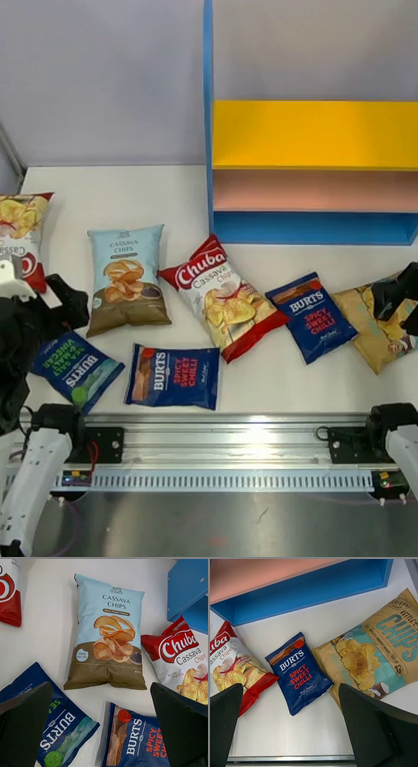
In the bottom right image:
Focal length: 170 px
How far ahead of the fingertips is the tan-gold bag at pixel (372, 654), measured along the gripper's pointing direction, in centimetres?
about 16.8 cm
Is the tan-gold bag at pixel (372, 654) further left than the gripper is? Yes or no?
no
